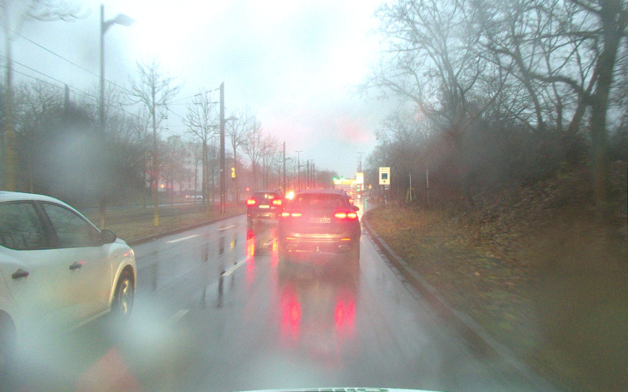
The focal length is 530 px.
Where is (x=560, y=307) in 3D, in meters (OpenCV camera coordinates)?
(2.80, 1.27, 6.12)

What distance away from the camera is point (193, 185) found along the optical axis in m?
46.0

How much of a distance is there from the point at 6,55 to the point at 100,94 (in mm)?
31684

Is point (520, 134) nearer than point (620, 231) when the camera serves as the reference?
No

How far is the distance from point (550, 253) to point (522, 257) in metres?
0.57

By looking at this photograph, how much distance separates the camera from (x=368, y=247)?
10.9 metres

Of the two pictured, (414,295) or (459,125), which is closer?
(414,295)

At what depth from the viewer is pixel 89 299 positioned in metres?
5.16

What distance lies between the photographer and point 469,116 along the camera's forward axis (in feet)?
75.9

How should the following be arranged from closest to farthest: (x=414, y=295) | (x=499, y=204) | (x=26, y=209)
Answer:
(x=26, y=209) → (x=414, y=295) → (x=499, y=204)

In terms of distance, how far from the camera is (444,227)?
19.9 m

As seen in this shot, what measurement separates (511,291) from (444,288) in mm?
932

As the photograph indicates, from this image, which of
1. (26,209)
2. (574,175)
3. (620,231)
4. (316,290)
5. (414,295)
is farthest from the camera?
(574,175)

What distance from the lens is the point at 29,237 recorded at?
13.5 feet

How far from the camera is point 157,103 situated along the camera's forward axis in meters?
21.0

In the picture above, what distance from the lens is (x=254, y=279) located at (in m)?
10.7

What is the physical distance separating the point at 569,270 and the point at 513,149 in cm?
1555

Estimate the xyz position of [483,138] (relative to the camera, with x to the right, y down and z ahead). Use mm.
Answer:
(8495, -2690, 27301)

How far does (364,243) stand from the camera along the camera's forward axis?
10.9 m

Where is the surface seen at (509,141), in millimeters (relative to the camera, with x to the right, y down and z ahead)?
(8257, -2126, 22865)

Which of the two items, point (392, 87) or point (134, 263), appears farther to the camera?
point (392, 87)

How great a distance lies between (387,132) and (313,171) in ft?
144

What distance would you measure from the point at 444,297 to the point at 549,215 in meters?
5.63
